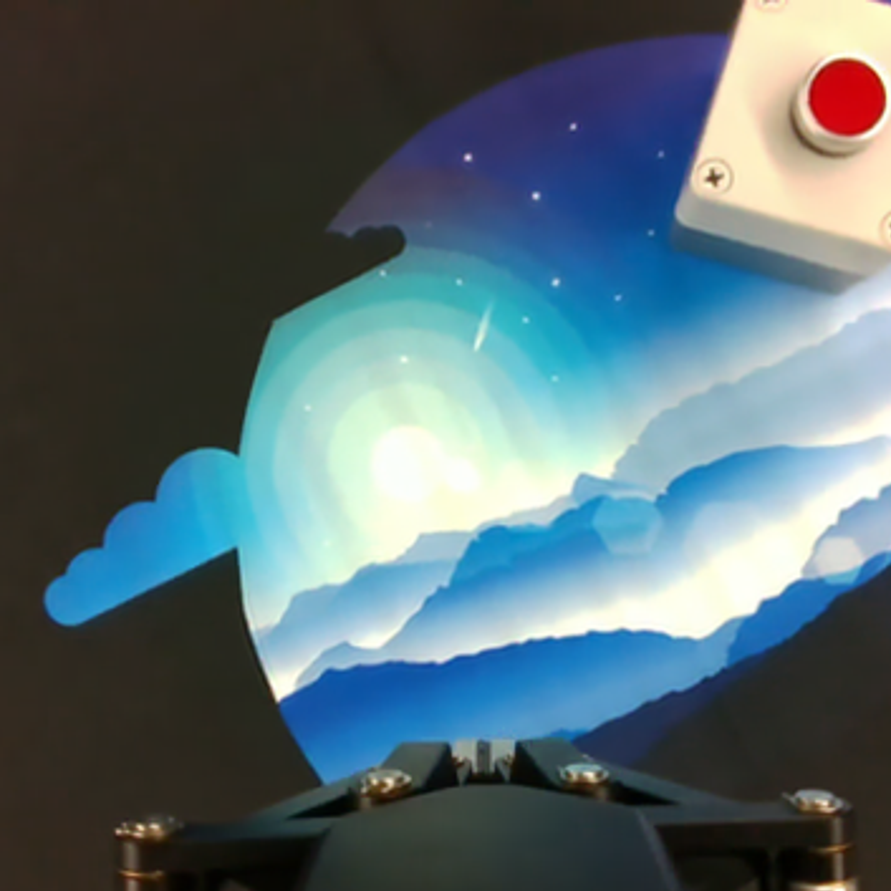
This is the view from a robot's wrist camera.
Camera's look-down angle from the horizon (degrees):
84 deg
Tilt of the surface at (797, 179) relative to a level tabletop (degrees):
2 deg
